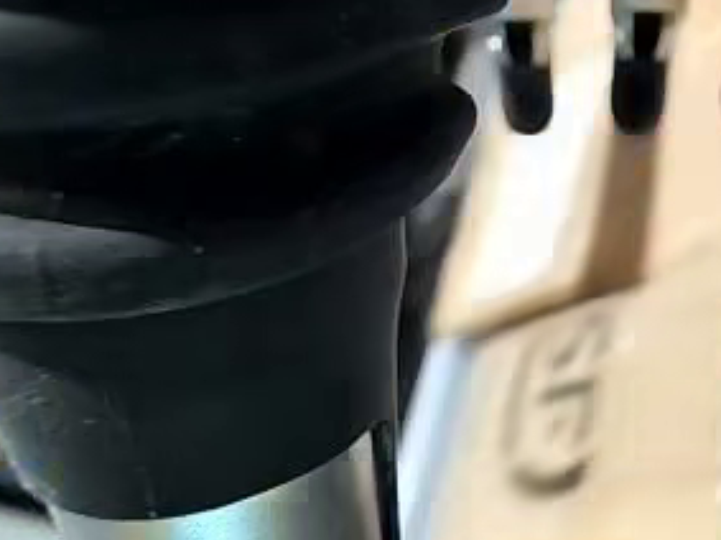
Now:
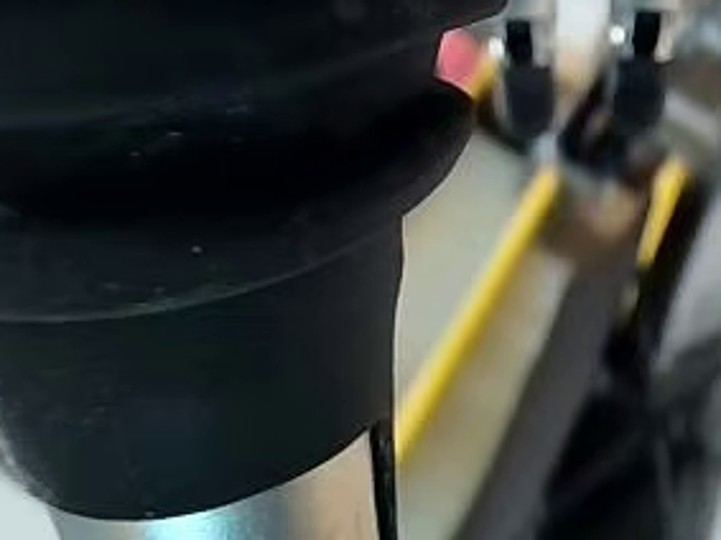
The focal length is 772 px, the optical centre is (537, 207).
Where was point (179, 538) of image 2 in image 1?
on the gripper
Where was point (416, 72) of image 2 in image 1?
on the gripper
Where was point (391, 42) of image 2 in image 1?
on the gripper
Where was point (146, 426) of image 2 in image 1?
on the gripper
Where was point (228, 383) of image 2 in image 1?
on the gripper
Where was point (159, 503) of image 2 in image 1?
on the gripper
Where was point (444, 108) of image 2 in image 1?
on the gripper
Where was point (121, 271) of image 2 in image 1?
on the gripper
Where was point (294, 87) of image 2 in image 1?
on the gripper
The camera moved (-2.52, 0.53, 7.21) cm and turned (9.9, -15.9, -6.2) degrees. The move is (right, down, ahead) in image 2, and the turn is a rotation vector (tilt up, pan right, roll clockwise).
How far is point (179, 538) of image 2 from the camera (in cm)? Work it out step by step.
Match in image 1: it moves with the camera, so can't triangulate
Depth by eye ~ 7.4 cm
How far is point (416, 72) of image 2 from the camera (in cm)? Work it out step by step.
Match in image 1: it moves with the camera, so can't triangulate
Depth by eye ~ 6.8 cm
